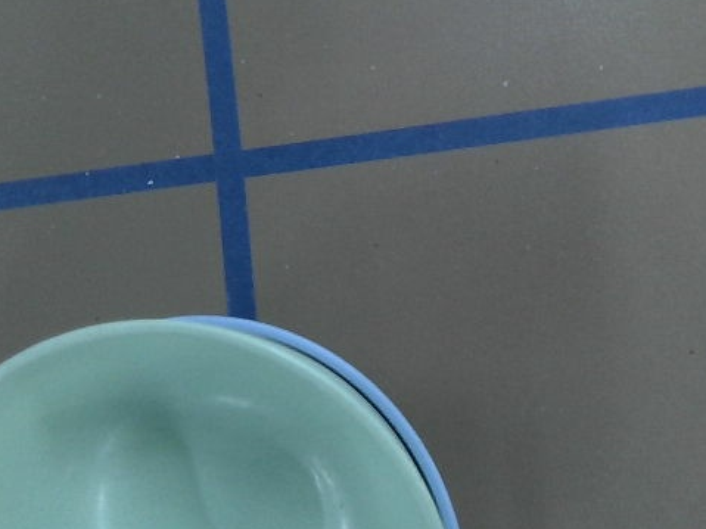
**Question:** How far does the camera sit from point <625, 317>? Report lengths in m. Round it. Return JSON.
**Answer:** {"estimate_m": 0.21}

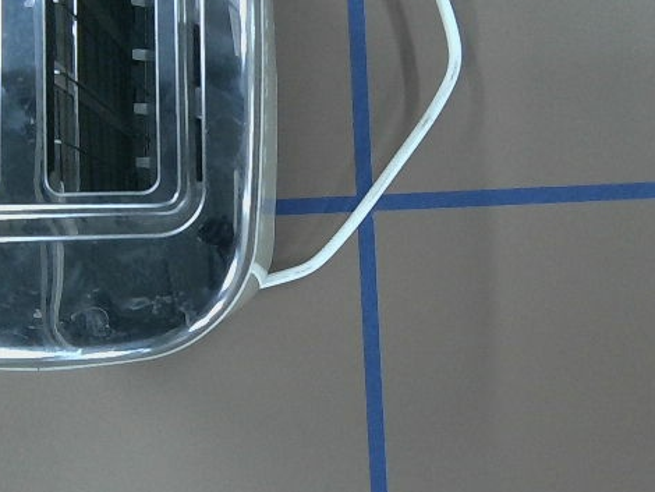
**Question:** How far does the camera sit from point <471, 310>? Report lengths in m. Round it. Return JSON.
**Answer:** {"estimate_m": 0.39}

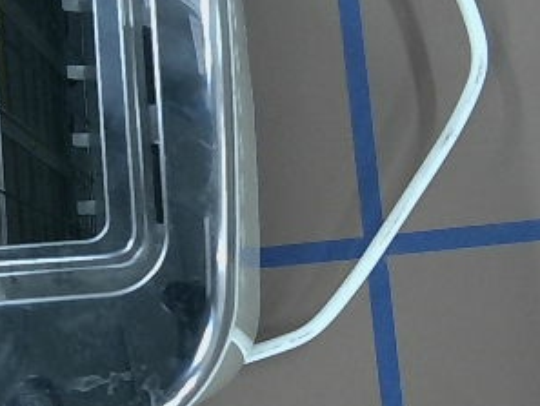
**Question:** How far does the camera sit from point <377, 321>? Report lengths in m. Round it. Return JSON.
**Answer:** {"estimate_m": 0.39}

